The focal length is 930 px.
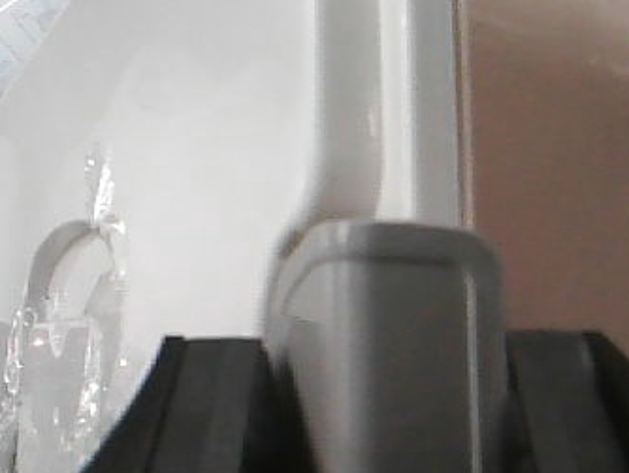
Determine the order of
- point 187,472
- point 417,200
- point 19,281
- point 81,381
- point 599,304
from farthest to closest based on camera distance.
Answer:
point 19,281
point 81,381
point 599,304
point 417,200
point 187,472

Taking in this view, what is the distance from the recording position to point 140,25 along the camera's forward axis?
22.0cm

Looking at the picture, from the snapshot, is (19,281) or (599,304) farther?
(19,281)

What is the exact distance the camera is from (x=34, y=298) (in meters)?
0.26

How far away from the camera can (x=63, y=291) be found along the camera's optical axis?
241mm

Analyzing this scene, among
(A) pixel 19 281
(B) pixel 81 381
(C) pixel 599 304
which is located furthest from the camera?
(A) pixel 19 281

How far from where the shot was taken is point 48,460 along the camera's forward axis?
0.777 feet

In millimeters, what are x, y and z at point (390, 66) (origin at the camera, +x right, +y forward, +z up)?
(12, 142, 26)

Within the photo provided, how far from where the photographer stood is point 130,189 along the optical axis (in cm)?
21.0

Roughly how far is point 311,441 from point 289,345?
12 millimetres

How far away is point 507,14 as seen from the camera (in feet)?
0.53

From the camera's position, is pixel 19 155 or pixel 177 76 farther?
pixel 19 155

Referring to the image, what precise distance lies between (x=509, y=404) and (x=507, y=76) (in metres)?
0.07

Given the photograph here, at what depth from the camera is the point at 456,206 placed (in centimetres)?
13.5

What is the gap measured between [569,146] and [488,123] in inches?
0.84

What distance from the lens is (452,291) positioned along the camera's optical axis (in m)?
0.10

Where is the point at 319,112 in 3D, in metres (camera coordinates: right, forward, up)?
(0.001, 0.142, 0.019)

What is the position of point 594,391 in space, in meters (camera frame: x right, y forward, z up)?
(0.029, 0.097, -0.016)

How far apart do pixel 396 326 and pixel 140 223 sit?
0.373 ft

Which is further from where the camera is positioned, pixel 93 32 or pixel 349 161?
pixel 93 32

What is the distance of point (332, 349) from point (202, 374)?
0.046 feet

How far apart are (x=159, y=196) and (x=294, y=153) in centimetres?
5.7

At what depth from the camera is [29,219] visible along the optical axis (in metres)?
0.29
